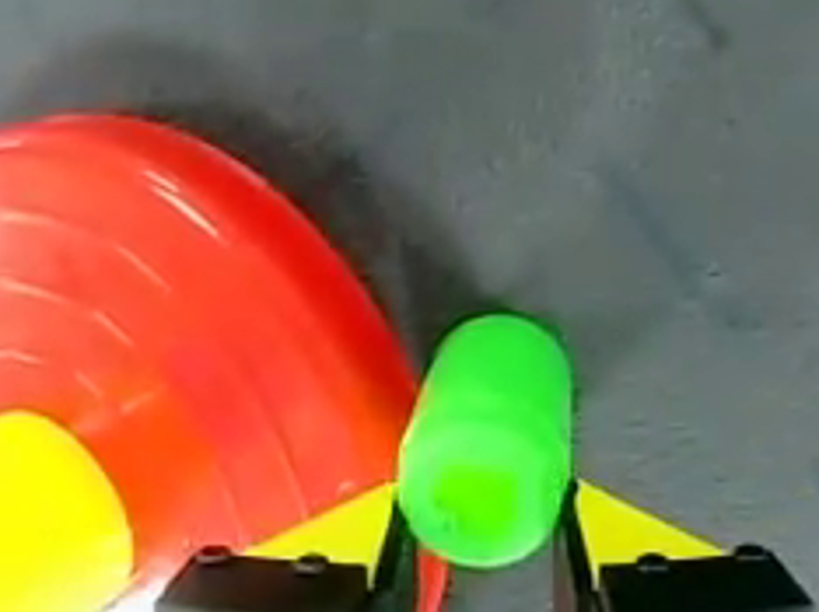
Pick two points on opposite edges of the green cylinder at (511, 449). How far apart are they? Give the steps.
True size ≈ 2.2 cm
Opposite edges: (413, 415), (572, 471)
Size in pixels = √((572 − 413)² + (471 − 415)²) = 169 px
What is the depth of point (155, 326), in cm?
12.4
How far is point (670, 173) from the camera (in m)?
0.134
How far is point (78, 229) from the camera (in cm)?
12.5
